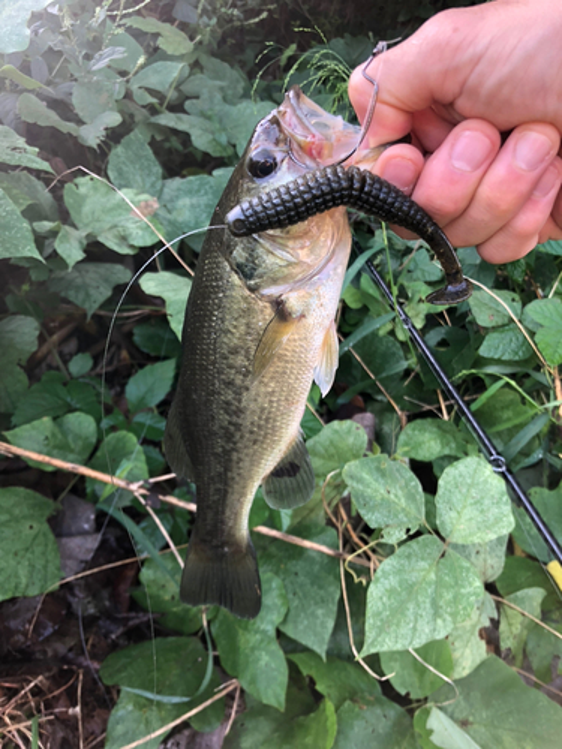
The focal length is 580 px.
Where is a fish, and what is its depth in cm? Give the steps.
Pixel: (258, 352)
Edges: (209, 604), (303, 96)
Size in the image = √((303 − 209)² + (604 − 96)²) = 517 px
Actual size ≈ 26.1 cm
Depth = focal length × actual size ÷ size in the image = 580 × 26.1 ÷ 517 = 29.3 cm
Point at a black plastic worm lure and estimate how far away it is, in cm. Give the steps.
Pixel: (352, 196)
Edges: (242, 202), (451, 247)
Size in the image = √((451 − 242)² + (247 − 202)²) = 214 px
Actual size ≈ 8.5 cm
Depth = focal length × actual size ÷ size in the image = 580 × 8.5 ÷ 214 = 23.0 cm
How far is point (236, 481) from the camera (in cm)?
33.0
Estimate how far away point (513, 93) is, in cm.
28.4
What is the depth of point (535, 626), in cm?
36.7
